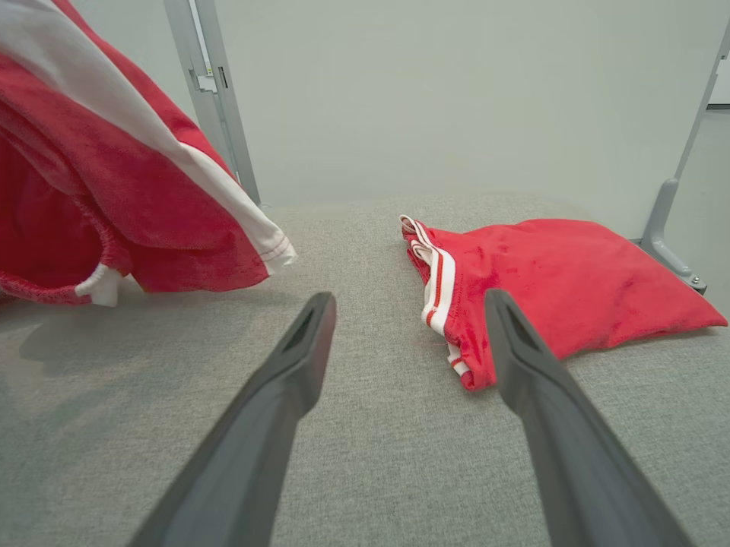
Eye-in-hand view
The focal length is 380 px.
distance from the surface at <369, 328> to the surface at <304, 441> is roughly 3.5 inches
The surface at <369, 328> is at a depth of 10.6 inches.
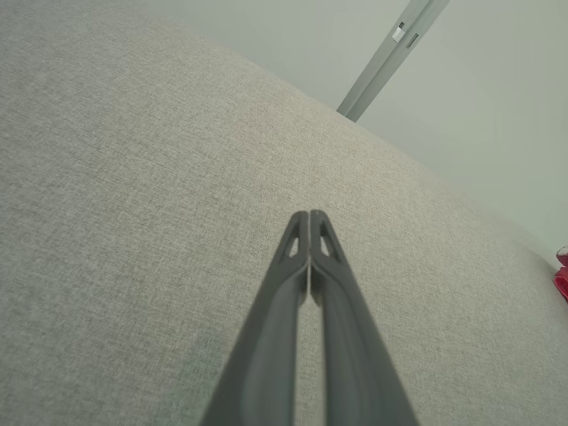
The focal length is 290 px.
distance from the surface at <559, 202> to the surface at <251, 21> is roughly 42.1 inches
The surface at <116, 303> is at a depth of 5.6 inches.
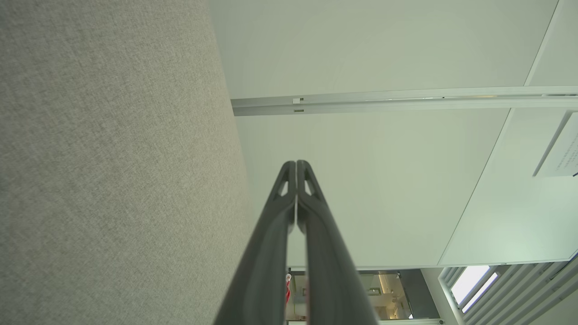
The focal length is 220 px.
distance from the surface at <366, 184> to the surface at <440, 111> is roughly 15.5 inches
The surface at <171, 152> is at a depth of 8.9 inches.
